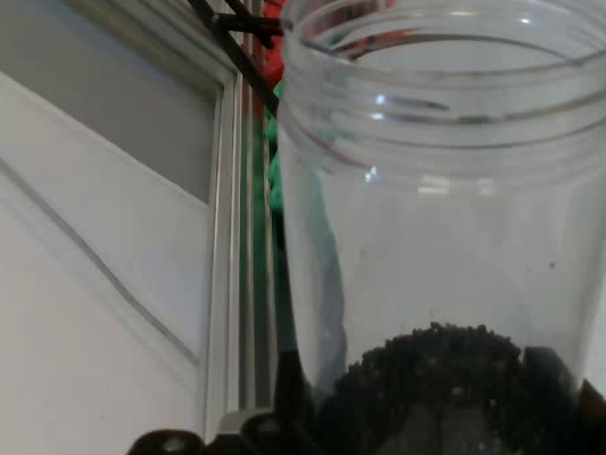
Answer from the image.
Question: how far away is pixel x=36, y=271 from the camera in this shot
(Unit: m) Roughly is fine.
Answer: 0.74 m

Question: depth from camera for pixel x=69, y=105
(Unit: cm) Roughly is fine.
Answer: 95 cm

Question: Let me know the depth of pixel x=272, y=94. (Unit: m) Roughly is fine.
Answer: 0.89 m

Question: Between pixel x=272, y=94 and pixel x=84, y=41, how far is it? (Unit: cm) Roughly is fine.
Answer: 32 cm

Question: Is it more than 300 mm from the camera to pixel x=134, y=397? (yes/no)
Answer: yes

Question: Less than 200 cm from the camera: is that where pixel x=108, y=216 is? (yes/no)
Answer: yes

